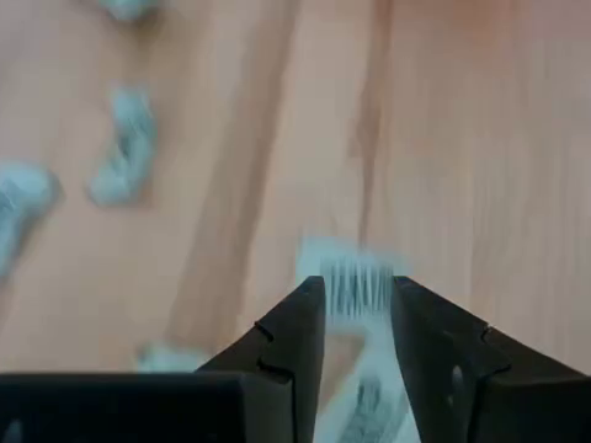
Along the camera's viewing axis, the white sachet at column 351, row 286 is sixteen centimetres out.
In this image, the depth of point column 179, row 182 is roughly eighteen centimetres.
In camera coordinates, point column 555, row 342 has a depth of sixteen centimetres.
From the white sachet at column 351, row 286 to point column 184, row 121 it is eleven centimetres.
